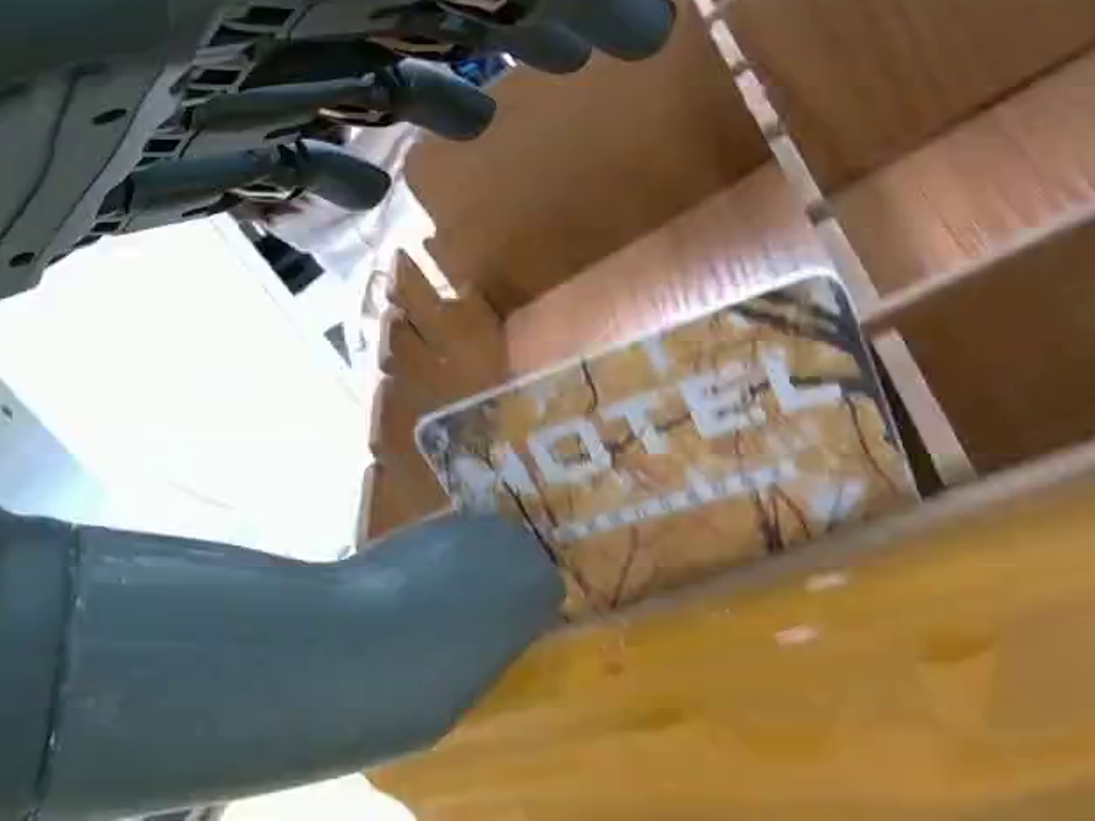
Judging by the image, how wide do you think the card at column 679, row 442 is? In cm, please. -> 4.6 centimeters, roughly.
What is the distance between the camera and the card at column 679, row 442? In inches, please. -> Its depth is about 3.6 inches.
